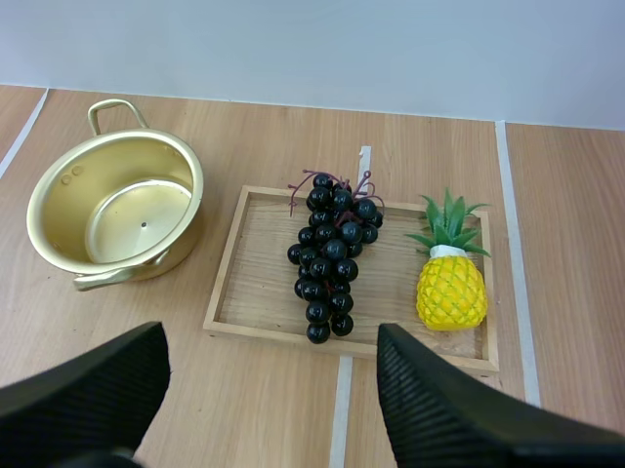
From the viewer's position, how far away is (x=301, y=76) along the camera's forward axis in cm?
45.6

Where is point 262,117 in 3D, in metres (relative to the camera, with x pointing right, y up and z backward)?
(-0.068, 0.157, -0.492)

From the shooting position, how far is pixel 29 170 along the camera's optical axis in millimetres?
465

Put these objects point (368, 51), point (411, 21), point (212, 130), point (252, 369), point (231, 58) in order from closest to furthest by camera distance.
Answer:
point (252, 369) → point (411, 21) → point (368, 51) → point (231, 58) → point (212, 130)

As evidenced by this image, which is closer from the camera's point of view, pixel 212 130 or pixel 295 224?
pixel 295 224

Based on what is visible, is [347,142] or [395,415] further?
[347,142]

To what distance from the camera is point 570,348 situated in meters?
0.346

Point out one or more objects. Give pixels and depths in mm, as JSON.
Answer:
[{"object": "wooden tray", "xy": [256, 274], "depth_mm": 382}, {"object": "small yellow pineapple", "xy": [449, 287], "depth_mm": 309}, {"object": "gold pot", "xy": [118, 219], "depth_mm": 416}]

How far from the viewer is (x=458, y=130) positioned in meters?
0.469

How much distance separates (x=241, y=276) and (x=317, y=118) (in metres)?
0.233

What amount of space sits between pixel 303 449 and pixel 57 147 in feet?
1.527

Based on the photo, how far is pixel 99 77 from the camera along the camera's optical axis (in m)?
0.500

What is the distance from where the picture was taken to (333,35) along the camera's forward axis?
0.401 metres

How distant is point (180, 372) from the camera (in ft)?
1.143

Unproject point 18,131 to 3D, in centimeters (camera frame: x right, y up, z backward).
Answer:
(-39.2, 14.1, -49.5)

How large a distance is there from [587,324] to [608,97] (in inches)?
10.22

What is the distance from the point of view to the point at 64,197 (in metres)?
0.384

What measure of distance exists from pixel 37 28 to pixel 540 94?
0.592 m
